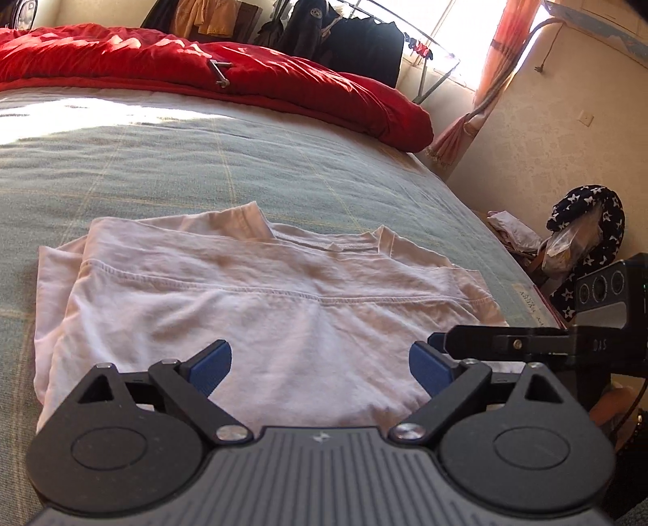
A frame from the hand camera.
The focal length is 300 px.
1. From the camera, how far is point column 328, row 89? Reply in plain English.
That's 68.2 centimetres.
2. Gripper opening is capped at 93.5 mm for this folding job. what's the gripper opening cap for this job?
93.5 mm
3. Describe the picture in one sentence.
A two-jawed gripper is in front of a folded pale pink garment on a bed, with a rolled-up red bedding or quilted item behind it and clothes hanging near a bright window.
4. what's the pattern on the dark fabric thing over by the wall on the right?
It has white stars on a black background.
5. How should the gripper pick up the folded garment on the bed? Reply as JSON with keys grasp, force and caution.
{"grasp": "pinch all the layers together at a folded edge", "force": "light but firm enough not to slip", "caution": "lift slowly so it doesn't unfold, and avoid catching the bedsheet"}
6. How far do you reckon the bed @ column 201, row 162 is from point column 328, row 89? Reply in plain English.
Straight line: 48.5 centimetres.
